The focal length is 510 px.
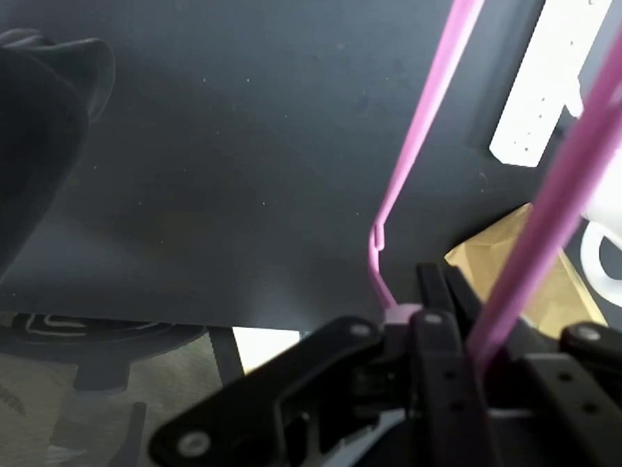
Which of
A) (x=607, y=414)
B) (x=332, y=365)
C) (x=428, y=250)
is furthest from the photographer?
(x=428, y=250)

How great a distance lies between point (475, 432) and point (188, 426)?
4.8 centimetres

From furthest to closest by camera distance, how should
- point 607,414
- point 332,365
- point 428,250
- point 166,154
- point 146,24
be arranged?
point 428,250 → point 166,154 → point 146,24 → point 332,365 → point 607,414

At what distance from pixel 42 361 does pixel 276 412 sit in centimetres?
84.9

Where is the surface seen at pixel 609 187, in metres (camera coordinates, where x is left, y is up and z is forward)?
(-0.370, 0.058, 0.612)

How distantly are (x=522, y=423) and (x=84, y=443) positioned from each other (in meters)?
0.811

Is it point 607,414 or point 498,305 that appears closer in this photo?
point 607,414

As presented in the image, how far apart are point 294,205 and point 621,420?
1.898ft

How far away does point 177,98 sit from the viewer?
1.847 ft

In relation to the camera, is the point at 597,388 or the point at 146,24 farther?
the point at 146,24

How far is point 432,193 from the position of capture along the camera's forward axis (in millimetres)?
660

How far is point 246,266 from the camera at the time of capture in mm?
699

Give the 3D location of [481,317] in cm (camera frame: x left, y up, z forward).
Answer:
(-4.0, -2.0, 11.6)

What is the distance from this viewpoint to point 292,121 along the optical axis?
1.931 ft

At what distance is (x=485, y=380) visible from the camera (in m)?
0.123

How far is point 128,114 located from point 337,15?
245 mm

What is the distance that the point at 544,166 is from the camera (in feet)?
2.139

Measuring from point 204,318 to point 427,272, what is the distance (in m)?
0.625

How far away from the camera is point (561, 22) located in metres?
0.535

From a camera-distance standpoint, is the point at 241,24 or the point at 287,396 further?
the point at 241,24

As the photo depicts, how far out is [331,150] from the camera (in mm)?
613

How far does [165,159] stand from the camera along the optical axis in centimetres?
60.1

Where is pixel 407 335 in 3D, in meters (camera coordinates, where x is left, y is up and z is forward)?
(-0.023, -0.025, 0.123)
